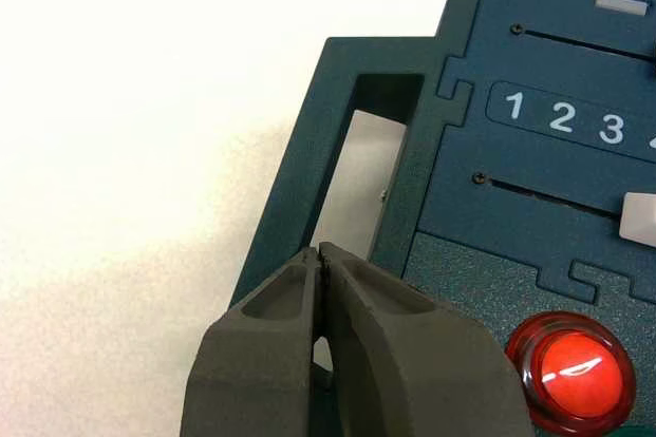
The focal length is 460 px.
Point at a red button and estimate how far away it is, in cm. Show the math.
Location: (580, 368)
Edges: (555, 402), (607, 350)
Size in the image = √((607 - 555)² + (402 - 350)²) = 74 px
Physical size ≈ 2.0 cm
Depth = focal length · physical size / size in the image = 460 · 2.0 / 74 = 12.4 cm
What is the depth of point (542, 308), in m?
0.132
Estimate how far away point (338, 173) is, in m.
0.237
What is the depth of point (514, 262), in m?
0.136
